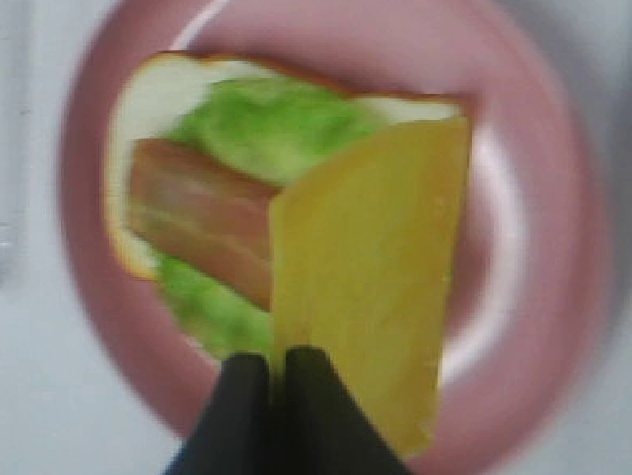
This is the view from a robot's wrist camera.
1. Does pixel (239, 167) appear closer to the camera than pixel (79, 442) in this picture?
yes
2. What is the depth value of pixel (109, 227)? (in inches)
13 in
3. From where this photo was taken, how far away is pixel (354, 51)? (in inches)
12 in
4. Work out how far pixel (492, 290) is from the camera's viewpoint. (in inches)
11 in
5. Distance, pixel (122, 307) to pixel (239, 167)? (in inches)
3 in
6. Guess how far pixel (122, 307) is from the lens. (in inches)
13 in
